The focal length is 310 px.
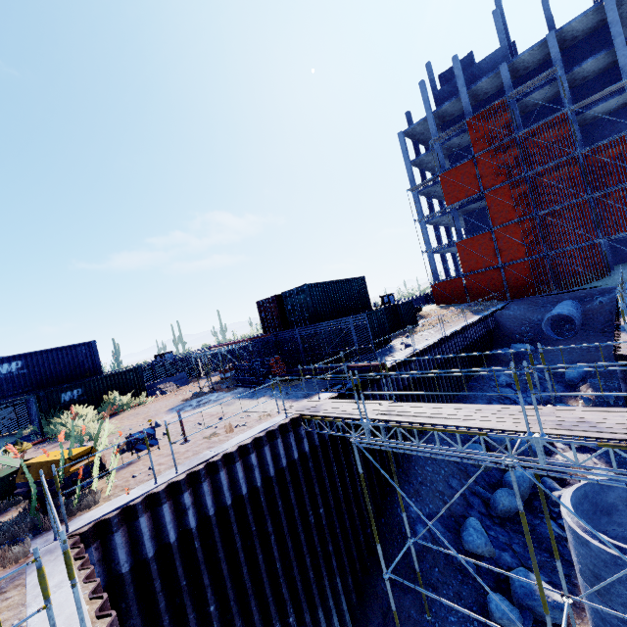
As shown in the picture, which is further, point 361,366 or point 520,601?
point 361,366

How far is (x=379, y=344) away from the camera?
20906mm

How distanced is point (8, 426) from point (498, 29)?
58.3 m

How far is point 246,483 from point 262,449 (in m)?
0.99

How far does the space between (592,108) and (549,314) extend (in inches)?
826

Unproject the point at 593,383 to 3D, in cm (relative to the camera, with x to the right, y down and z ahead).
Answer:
(1561, 391, 1750)

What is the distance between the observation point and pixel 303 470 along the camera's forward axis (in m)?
10.5

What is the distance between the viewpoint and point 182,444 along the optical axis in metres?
10.4

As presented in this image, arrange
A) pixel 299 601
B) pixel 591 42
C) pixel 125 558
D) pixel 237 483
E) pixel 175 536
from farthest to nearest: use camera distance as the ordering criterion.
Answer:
pixel 591 42 > pixel 299 601 > pixel 237 483 > pixel 175 536 > pixel 125 558

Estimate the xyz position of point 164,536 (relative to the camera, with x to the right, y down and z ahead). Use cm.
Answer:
(-351, 523, 736)

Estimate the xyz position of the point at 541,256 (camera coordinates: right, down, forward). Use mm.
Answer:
(22387, -5633, 30812)

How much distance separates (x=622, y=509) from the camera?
9.15 metres

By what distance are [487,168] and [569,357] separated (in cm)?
2173

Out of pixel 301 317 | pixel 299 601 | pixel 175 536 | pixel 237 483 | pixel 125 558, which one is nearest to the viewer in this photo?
pixel 125 558

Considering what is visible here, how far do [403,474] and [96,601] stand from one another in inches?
475

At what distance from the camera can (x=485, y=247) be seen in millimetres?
34094

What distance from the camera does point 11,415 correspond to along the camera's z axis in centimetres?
2112

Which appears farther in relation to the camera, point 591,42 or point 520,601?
point 591,42

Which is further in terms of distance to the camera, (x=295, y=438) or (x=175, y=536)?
(x=295, y=438)

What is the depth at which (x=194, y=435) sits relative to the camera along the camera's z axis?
36.6ft

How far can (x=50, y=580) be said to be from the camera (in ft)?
16.5

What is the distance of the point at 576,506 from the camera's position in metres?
9.02

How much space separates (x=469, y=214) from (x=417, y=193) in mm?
7112
